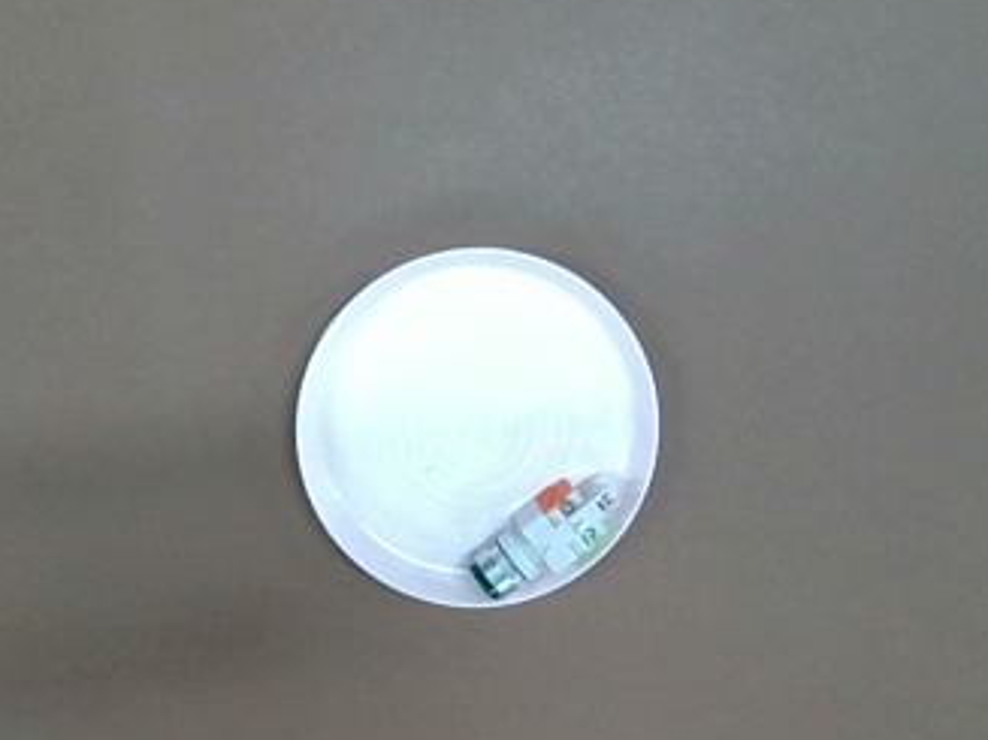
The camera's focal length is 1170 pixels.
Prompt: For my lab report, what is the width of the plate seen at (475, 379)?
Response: 18.5 cm

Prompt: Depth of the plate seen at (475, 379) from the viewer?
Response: Its depth is about 60.6 cm.

